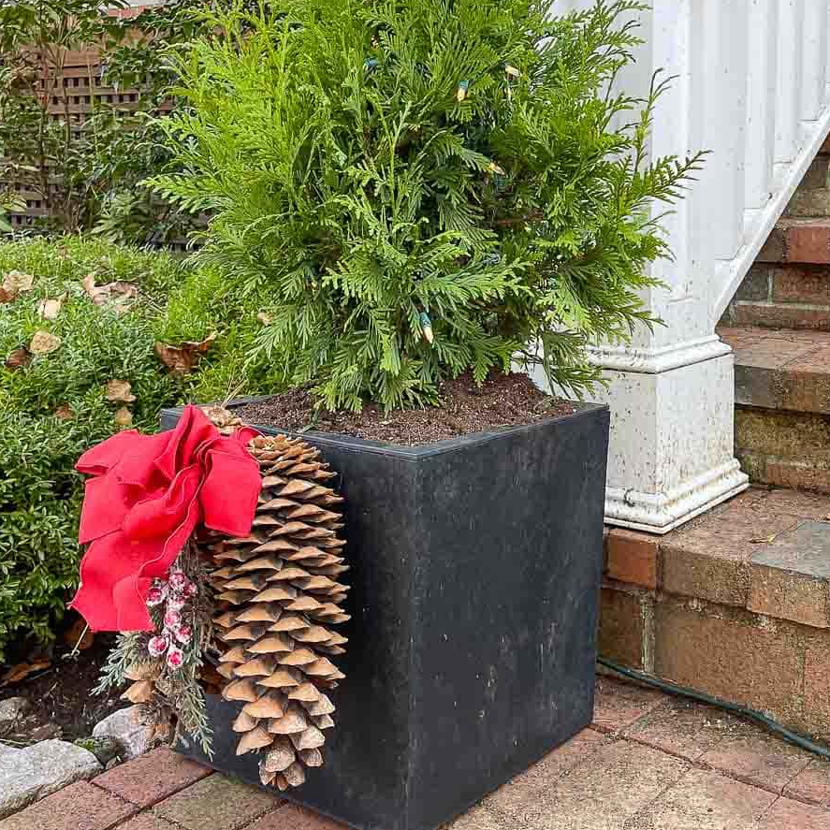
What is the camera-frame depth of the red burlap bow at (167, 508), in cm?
122.9
